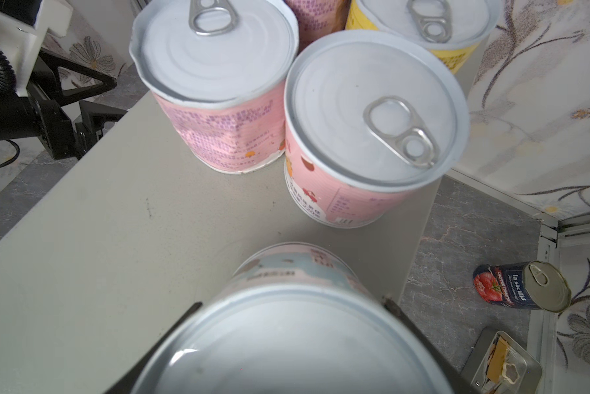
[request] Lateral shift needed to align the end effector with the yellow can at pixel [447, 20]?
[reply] right: 7.9 centimeters
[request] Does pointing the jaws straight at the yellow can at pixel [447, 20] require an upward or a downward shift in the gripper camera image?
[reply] up
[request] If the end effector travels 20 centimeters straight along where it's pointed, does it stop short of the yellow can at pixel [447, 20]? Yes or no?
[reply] no
